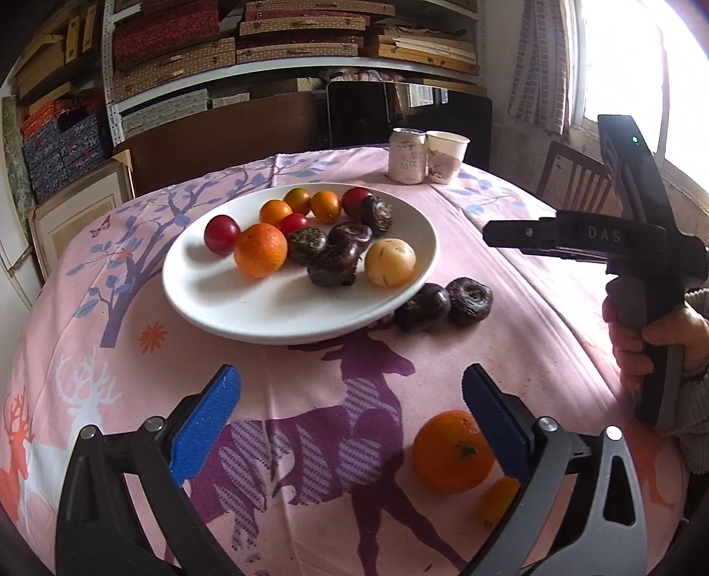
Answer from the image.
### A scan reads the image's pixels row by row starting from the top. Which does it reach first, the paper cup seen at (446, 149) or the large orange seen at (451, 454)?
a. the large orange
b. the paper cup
b

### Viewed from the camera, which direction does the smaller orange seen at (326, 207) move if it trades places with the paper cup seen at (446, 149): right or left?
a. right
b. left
a

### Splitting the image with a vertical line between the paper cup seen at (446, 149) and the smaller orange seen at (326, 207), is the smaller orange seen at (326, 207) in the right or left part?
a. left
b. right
a

